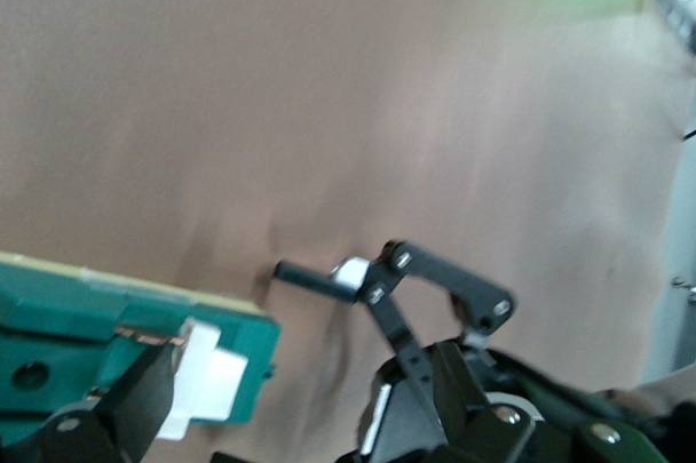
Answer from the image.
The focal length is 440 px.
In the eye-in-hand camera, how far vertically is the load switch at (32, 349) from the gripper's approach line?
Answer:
To bring the jaws onto the load switch at (32, 349) vertically in the wrist view, the gripper should travel 2.1 cm up.
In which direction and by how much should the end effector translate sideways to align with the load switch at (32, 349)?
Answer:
To be in line with the load switch at (32, 349), the fingertips should slide 7.2 cm to the left.
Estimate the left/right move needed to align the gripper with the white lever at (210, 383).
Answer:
The horizontal offset in the image from the tool tip to the white lever at (210, 383) is 3.3 cm to the left.
